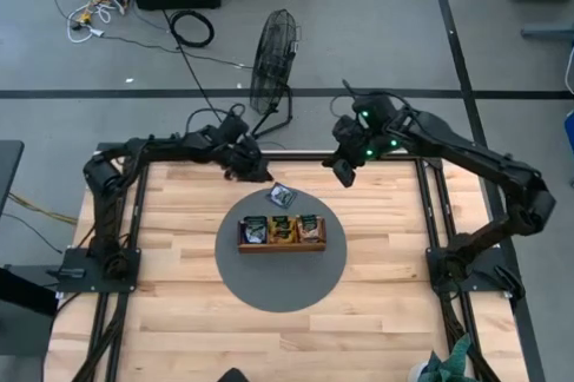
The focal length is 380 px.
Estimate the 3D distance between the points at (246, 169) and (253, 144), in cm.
7.4
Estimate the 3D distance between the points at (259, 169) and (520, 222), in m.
0.580
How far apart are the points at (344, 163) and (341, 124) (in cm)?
8.2
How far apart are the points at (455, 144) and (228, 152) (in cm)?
54.5
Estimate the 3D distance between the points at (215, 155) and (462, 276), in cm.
69.0
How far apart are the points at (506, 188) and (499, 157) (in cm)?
5.6
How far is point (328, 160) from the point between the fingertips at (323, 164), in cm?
3.0
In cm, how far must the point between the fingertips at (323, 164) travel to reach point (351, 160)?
10.0
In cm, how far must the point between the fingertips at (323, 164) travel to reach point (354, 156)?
10.4
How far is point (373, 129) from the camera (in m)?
0.759
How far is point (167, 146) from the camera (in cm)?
81.8
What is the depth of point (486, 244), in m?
0.827
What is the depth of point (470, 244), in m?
0.862
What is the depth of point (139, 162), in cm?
76.1
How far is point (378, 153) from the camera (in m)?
0.795
